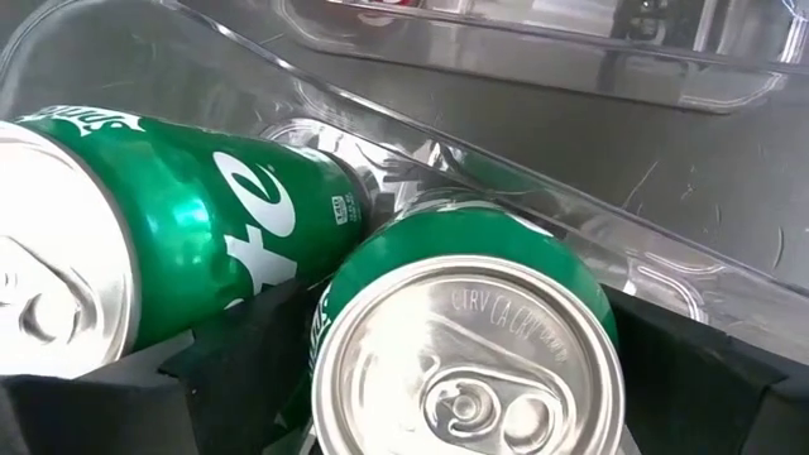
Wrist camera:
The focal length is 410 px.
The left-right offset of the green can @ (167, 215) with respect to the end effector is 5.6 cm left.
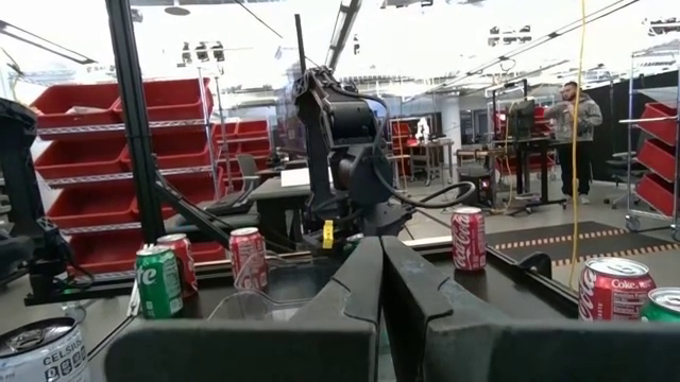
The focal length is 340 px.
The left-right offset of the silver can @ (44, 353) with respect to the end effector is 22.6 cm left.
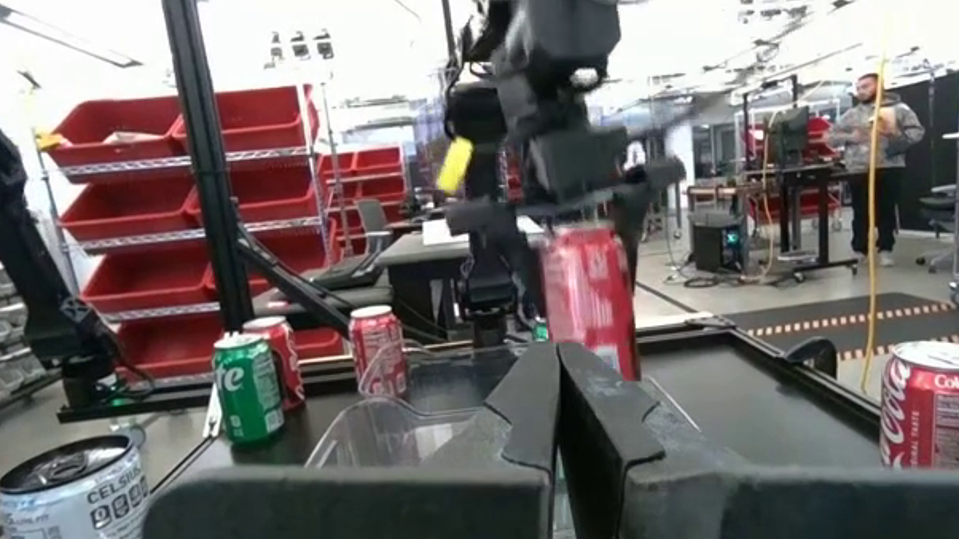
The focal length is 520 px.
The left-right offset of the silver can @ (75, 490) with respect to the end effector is 21.9 cm left.
